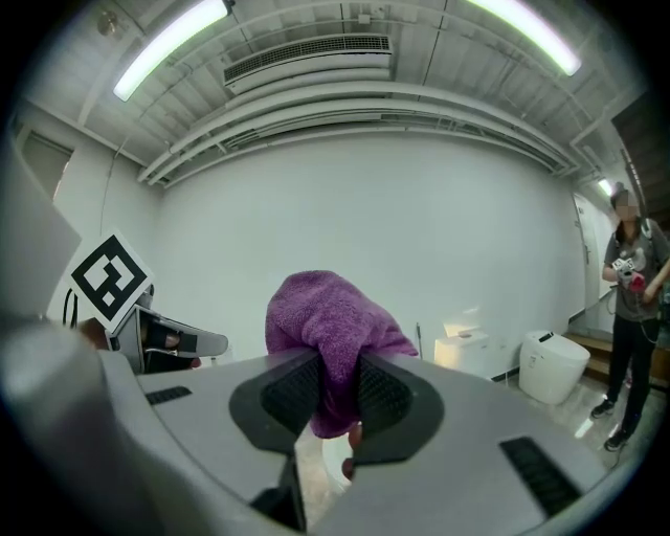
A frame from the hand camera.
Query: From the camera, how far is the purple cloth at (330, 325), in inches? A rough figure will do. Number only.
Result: 4
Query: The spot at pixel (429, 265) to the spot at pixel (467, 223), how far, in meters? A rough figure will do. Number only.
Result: 0.58
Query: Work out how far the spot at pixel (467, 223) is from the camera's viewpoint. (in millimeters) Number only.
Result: 1189
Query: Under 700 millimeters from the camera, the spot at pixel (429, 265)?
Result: no
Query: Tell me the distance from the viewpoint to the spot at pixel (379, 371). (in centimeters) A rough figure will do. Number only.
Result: 8
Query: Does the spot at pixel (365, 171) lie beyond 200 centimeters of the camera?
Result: no
